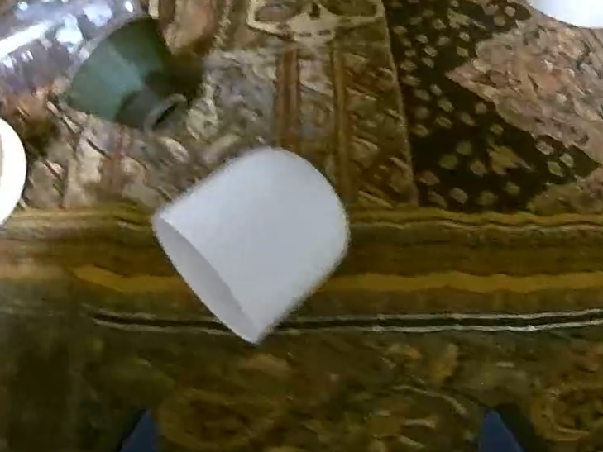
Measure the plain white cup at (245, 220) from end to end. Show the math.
True size ~ 6.5 cm
Edge pixels: (206, 178), (312, 293)
Apparent size = sqrt((312 - 206)**2 + (293 - 178)**2) = 156 px
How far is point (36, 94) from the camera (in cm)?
32.8
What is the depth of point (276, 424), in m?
0.22
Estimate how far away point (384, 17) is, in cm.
34.5
